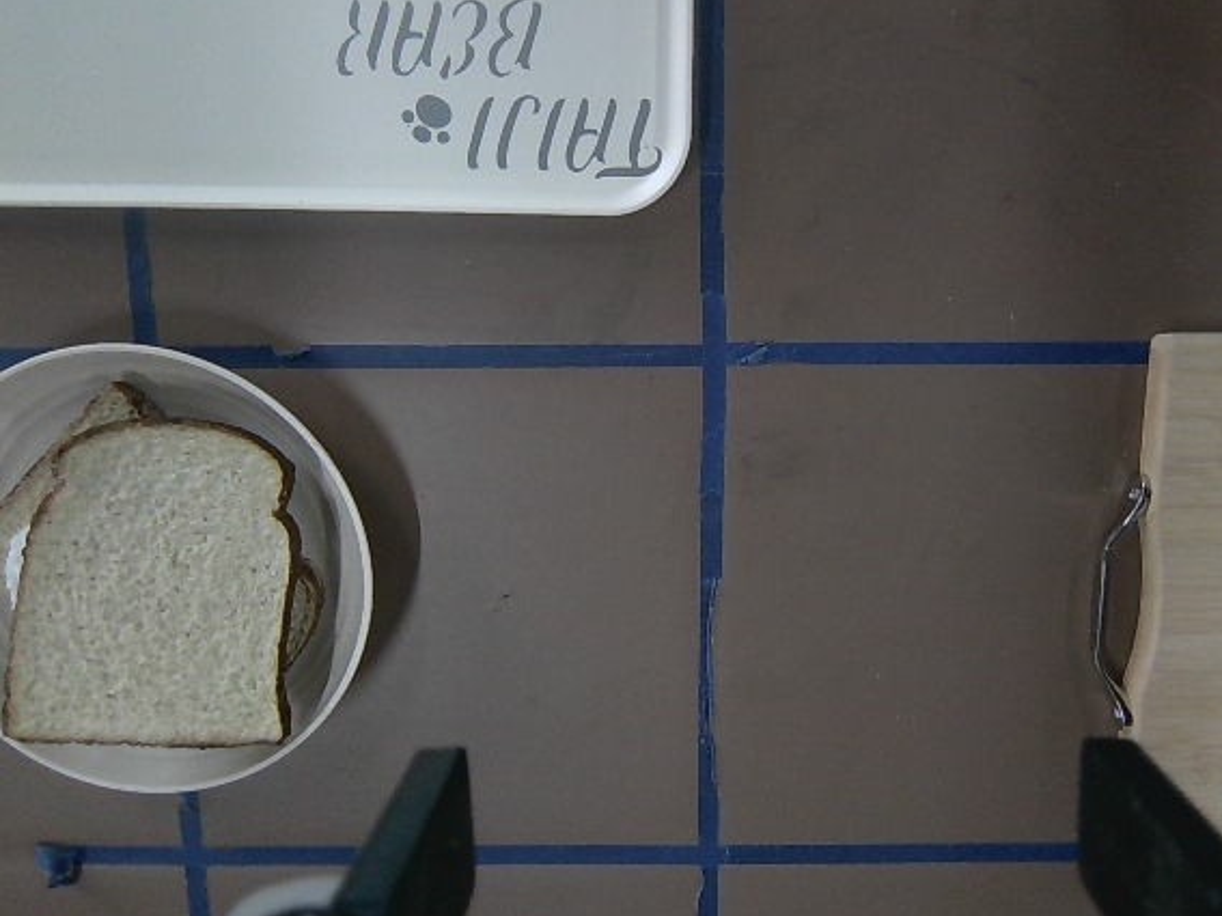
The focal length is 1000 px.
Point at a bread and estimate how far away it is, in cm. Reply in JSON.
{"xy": [160, 554], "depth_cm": 40.4}
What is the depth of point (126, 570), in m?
0.401
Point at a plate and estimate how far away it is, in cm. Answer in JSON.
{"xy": [46, 393], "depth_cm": 41.5}
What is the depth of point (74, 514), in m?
0.396
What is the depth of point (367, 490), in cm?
44.0
